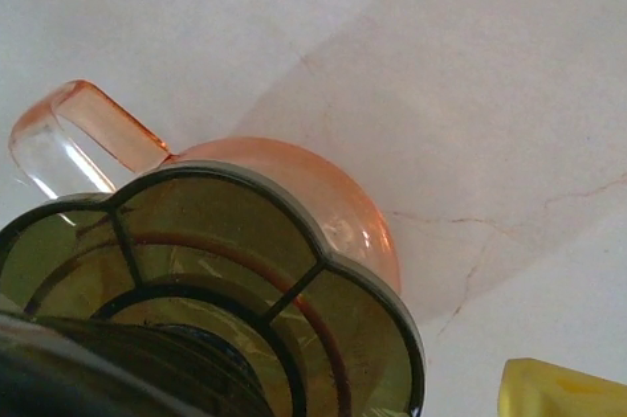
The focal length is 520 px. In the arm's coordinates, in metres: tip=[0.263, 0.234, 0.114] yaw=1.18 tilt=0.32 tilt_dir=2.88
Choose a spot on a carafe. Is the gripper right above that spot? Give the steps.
Carafe: pixel (305, 183)
Going straight down, the gripper lands at: (336, 364)
Gap right in the picture ~ -0.014 m
Gap up in the picture ~ 0.024 m
Picture right, in the arm's axes = (cos(yaw), sin(yaw)) = (cos(1.18), sin(1.18)) = (0.381, 0.925)
Picture up, in the arm's axes = (-sin(yaw), cos(yaw)) = (-0.925, 0.381)
Move = gap right * picture right + gap up * picture up = -0.014 * (0.381, 0.925) + 0.024 * (-0.925, 0.381) = (-0.028, -0.004) m
New position = tip + move = (0.263, 0.234) + (-0.028, -0.004) = (0.235, 0.230) m
Distance to move = sqrt((-0.028)**2 + (-0.004)**2) = 0.028 m
Lined up (within 0.02 m)? 0.028 >= 0.02, so no
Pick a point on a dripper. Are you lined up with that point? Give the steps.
Dripper: pixel (212, 317)
Going straight down, the gripper lands at: (336, 364)
Gap right in the picture ~ -0.024 m
Gap up in the picture ~ 0.009 m
Picture right, in the arm's axes = (cos(yaw), sin(yaw)) = (cos(1.18), sin(1.18)) = (0.381, 0.925)
Picture up, in the arm's axes = (-sin(yaw), cos(yaw)) = (-0.925, 0.381)
Move = gap right * picture right + gap up * picture up = -0.024 * (0.381, 0.925) + 0.009 * (-0.925, 0.381) = (-0.017, -0.019) m
New position = tip + move = (0.263, 0.234) + (-0.017, -0.019) = (0.246, 0.215) m
Distance to move = sqrt((-0.017)**2 + (-0.019)**2) = 0.025 m
Lined up (within 0.02 m)? 0.025 >= 0.02, so no
